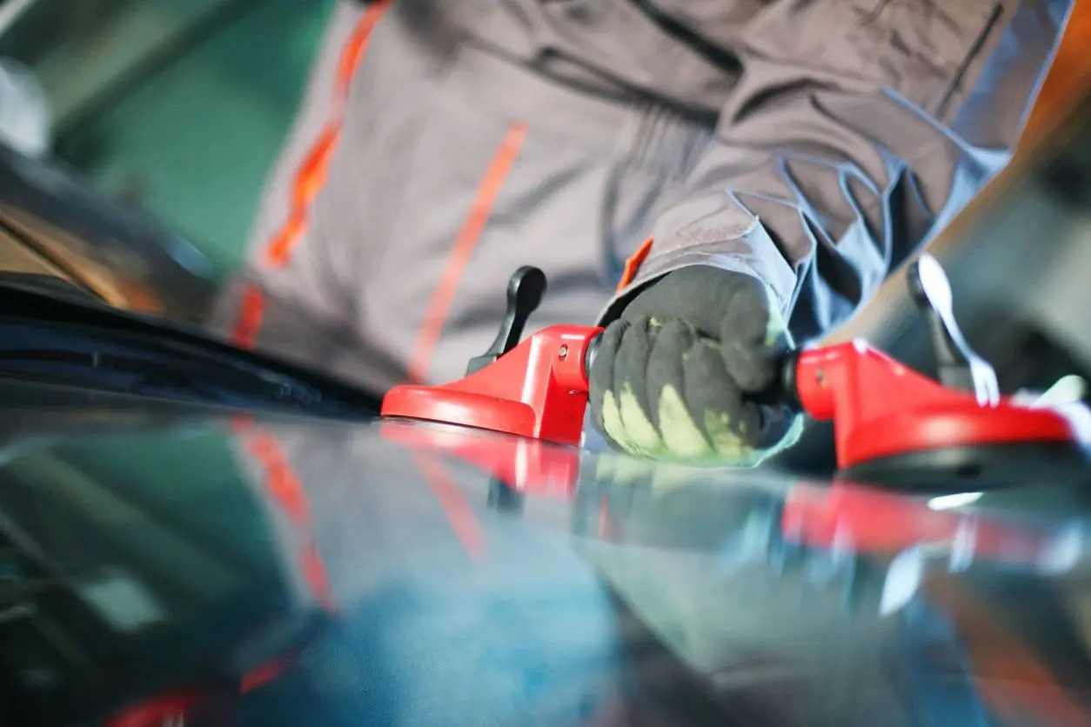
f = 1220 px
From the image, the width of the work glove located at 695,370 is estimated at 11.1 cm.
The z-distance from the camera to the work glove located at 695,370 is 61.2 cm.
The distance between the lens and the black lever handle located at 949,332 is 63.7 cm.
